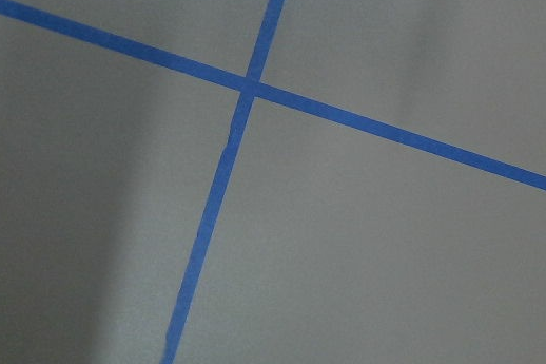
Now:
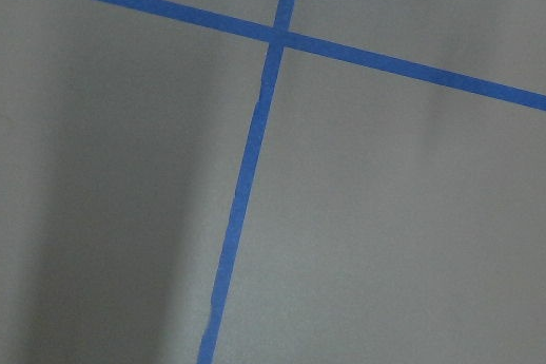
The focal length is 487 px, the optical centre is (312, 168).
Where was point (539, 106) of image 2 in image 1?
[482, 166]
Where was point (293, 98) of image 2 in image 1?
[260, 146]
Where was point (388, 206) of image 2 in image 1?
[342, 251]
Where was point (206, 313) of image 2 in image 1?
[160, 349]
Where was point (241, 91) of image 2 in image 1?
[210, 135]
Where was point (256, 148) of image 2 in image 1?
[221, 191]
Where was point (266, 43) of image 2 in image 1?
[237, 92]
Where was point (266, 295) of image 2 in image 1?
[221, 332]
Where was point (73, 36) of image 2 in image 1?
[43, 70]
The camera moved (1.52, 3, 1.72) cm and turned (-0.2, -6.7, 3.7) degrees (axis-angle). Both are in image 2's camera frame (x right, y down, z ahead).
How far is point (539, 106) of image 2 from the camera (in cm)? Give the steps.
In image 1: (482, 166)
Lens distortion: small
Corrected for the turn = (482, 166) rotated by (0.2, 6.7, -3.7) degrees = (548, 151)
Shift in y = 151 - 106 = 45 px
Pixels from centre = 151 - 168 = -17 px
Depth = (focal length × move down - pixels from centre × move ahead) / shift = (487 × 3 - (-17) × 1.72) / 45 = (1461 - (-29.24)) / 45 = 1490.24 / 45 = 33.1 cm
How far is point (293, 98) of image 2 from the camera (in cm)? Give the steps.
In image 1: (260, 146)
Lens distortion: small
Corrected for the turn = (260, 146) rotated by (0.2, 6.7, -3.7) degrees = (316, 146)
Shift in y = 146 - 98 = 48 px
Pixels from centre = 146 - 168 = -22 px
Depth = (focal length × move down - pixels from centre × move ahead) / shift = (487 × 3 - (-22) × 1.72) / 48 = (1461 - (-37.84)) / 48 = 1498.84 / 48 = 31.2 cm
